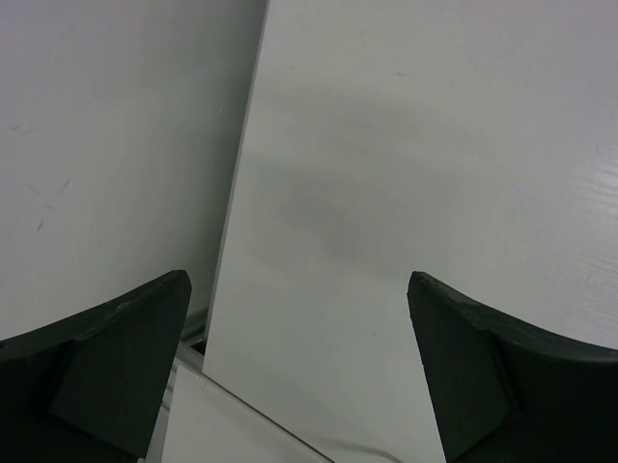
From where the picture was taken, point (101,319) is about 9.4 centimetres away.
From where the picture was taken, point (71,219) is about 32.8 centimetres away.
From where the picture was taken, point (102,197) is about 34.5 centimetres away.
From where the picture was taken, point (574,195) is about 23.5 centimetres away.
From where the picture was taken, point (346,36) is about 29.0 centimetres away.
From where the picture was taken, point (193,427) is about 44.2 centimetres away.
